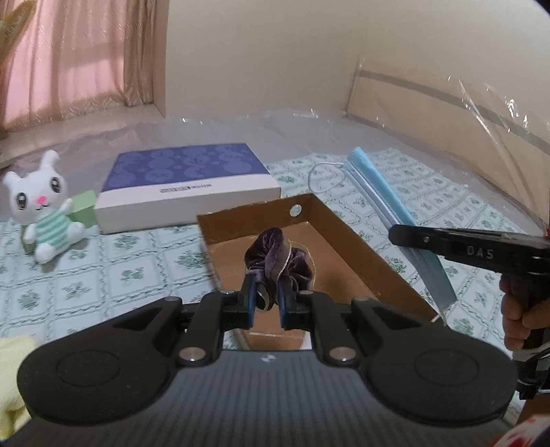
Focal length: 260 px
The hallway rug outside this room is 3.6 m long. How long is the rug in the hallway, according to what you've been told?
3.6 m
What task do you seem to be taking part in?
Putting items into a box
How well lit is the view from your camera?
Brightly and evenly lit
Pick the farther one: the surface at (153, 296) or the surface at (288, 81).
The surface at (288, 81)
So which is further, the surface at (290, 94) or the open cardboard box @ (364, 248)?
The surface at (290, 94)
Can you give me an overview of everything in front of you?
An open brown container sits on a bed or similar surface covered in pale patterned fabric, with a dark blue and white box and a soft toy behind it. My dark gripper is at the bottom with a dark crumpled item at its tips, and a person's hand is at the right near a black tool and a light blue, flat item. Curtains and a plain wall are in the background.
